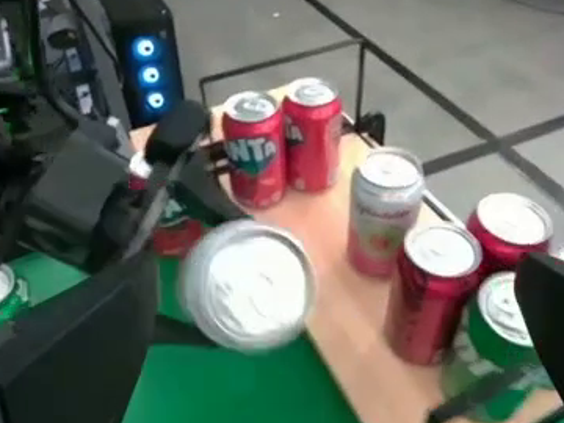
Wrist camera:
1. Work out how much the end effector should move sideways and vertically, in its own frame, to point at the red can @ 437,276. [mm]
right 87 mm / down 128 mm
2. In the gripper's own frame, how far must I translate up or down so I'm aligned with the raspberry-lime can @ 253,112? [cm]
down 5.0 cm
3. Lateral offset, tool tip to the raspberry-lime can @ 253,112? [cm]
left 5.8 cm
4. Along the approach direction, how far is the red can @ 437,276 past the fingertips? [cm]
22.0 cm
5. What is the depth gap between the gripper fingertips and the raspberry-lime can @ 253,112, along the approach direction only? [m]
0.413 m
